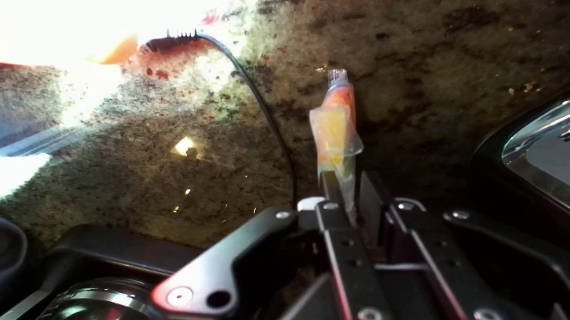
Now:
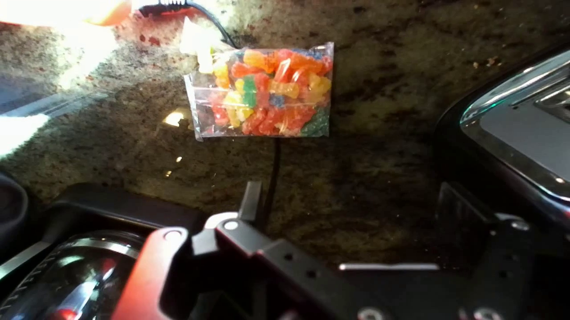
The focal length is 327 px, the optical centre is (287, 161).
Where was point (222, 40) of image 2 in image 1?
[234, 71]
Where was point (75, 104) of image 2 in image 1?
[78, 141]
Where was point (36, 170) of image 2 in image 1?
[37, 211]
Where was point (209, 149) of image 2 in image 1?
[221, 186]
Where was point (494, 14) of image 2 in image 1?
[531, 37]
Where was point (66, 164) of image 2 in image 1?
[68, 204]
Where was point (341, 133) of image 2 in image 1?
[364, 166]
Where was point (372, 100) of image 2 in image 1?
[397, 131]
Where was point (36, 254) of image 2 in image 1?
[33, 305]
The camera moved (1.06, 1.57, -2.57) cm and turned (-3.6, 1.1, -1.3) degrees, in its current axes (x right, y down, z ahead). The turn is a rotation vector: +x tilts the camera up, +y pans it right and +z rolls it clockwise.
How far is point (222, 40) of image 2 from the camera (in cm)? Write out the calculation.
Match in image 1: (234, 71)
Lens distortion: small
Without the rotation = (234, 71) rotated by (3.6, -1.1, 1.3) degrees = (229, 47)
Shift in x = 229 - 222 = 7 px, too small to triangulate
Depth ≈ 29.3 cm
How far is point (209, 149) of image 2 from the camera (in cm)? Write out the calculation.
Match in image 1: (221, 186)
Lens distortion: small
Without the rotation = (221, 186) rotated by (3.6, -1.1, 1.3) degrees = (214, 164)
Shift in y = 164 - 149 = 15 px
Pixels from centre = 164 - 161 = 3 px
Depth = (focal length * move down - pixels from centre * move ahead) / shift = (327 * 1.57 - 3 * (-2.57)) / 15 = (513.39 - (-7.71)) / 15 = 521.1 / 15 = 34.7 cm
